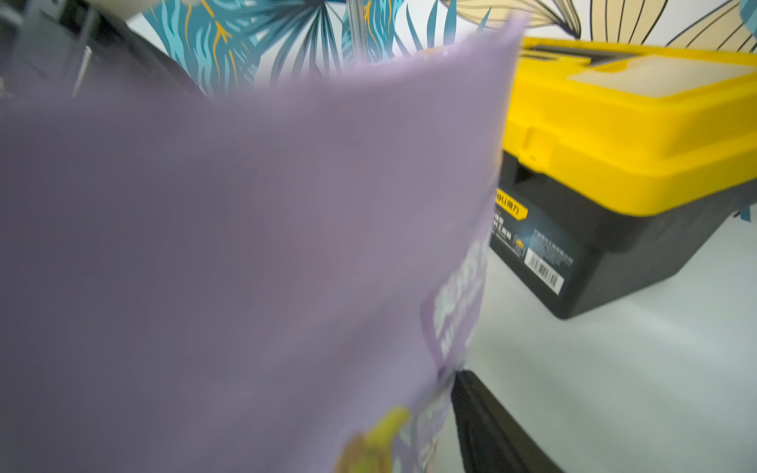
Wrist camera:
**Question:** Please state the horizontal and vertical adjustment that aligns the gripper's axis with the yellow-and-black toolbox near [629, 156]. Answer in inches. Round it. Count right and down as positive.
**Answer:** (6, -2)

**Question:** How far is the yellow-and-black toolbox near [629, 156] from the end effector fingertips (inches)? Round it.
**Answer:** 7

